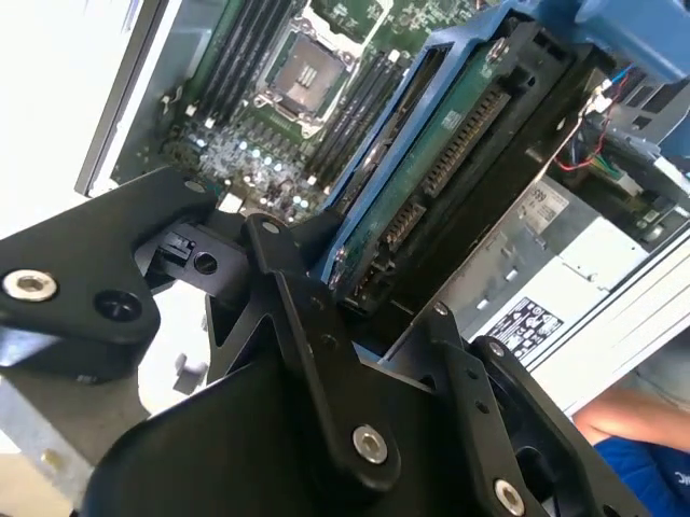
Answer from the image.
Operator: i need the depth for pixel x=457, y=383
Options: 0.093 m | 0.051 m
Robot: 0.093 m
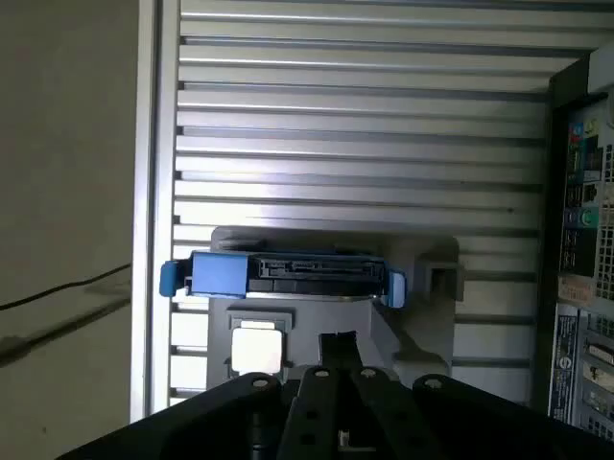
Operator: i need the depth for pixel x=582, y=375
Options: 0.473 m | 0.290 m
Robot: 0.290 m
